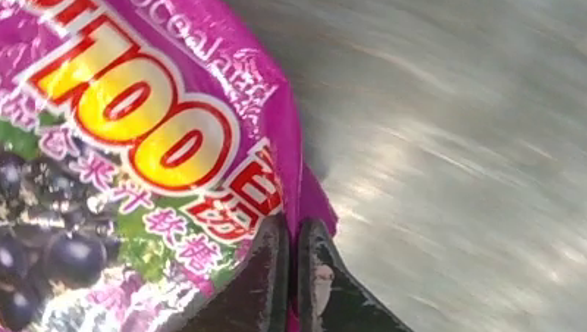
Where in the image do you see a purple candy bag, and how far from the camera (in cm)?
(9, 152), 15.5 cm

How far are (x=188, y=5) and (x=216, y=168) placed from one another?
40 millimetres

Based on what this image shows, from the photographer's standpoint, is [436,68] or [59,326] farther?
[436,68]

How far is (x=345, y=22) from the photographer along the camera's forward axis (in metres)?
0.186

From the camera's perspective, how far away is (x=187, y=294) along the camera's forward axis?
16.7 cm

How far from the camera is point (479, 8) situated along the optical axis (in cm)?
18.5

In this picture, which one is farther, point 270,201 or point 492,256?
point 492,256

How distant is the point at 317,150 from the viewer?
7.93 inches

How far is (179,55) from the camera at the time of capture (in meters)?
0.152

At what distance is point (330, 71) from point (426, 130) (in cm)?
3.6

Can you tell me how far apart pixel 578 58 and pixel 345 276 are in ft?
0.418

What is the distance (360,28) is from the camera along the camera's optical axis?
18.7 cm

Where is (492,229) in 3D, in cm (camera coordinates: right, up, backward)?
(6.7, -2.1, -21.4)

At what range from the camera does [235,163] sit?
0.157 meters

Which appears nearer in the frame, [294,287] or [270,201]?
[294,287]

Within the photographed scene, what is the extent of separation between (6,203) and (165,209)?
0.132ft

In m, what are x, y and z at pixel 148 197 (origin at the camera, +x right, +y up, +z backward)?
(-0.036, -0.008, -0.158)

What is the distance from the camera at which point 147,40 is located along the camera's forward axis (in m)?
0.150
